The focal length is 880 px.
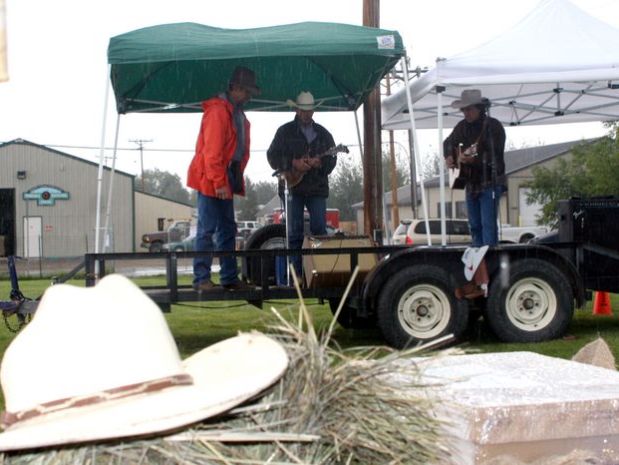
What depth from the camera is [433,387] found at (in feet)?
8.93

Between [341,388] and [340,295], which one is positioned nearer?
[341,388]

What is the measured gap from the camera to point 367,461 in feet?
7.41

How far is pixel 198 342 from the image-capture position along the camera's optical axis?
844cm

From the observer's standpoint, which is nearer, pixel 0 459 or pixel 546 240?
pixel 0 459

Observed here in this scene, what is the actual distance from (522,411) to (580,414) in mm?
205

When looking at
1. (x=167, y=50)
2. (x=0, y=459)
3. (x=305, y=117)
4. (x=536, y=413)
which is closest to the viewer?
(x=0, y=459)

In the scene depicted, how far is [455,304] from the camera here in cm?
777

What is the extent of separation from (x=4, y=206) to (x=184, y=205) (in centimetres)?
1231

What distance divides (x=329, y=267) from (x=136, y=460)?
19.1 feet

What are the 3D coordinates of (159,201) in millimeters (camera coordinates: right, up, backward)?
(-9659, 2028, -56719)

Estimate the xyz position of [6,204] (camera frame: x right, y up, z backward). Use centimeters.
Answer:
(-1753, 164, -5078)

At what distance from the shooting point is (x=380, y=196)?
37.9 ft

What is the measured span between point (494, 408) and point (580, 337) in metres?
5.99

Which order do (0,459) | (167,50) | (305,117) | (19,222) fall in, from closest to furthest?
(0,459) < (167,50) < (305,117) < (19,222)

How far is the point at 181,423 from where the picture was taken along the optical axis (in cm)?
195

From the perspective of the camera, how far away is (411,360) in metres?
2.69

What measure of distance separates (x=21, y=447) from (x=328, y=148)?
7144mm

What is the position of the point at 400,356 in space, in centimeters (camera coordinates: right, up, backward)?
(25, -34, -238)

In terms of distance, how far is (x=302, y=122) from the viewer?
9.05 metres

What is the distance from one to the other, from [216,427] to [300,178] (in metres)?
6.74

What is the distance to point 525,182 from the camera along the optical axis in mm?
38781

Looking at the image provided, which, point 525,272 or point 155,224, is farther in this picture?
point 155,224
